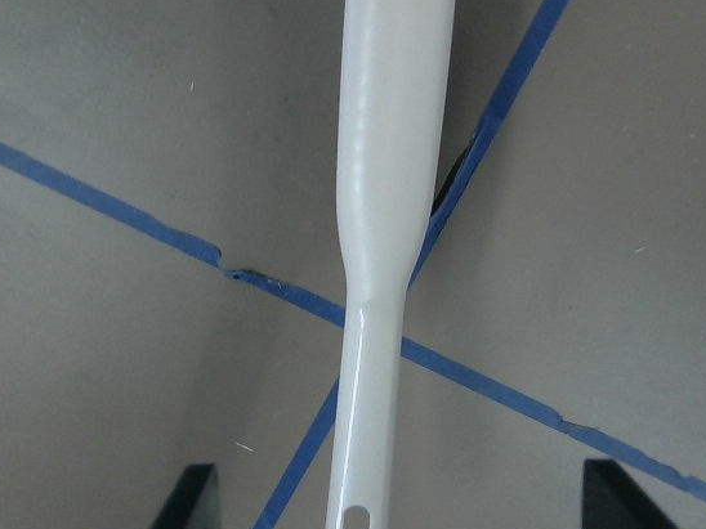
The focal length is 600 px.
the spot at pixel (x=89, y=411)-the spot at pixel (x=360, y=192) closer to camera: spot at pixel (x=360, y=192)
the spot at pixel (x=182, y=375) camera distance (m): 0.307
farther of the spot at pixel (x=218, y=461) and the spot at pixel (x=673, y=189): spot at pixel (x=218, y=461)
